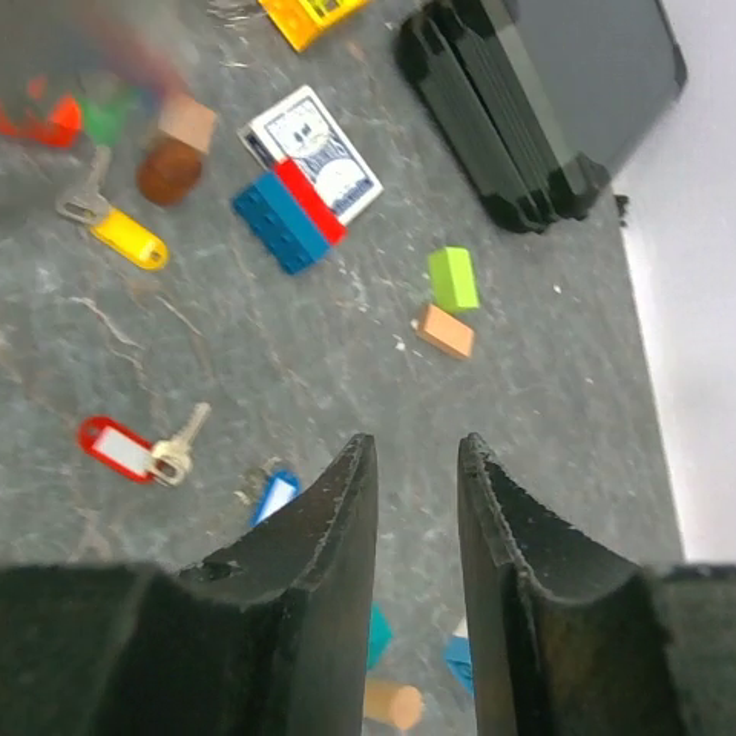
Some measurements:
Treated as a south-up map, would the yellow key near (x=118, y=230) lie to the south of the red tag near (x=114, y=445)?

yes

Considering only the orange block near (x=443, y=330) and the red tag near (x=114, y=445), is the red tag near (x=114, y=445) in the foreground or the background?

the foreground

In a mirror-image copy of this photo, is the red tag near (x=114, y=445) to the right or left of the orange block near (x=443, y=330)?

right

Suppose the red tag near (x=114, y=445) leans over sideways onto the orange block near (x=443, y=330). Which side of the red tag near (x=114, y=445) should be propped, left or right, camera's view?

right

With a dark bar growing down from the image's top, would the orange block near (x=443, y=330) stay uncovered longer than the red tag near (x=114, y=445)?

no

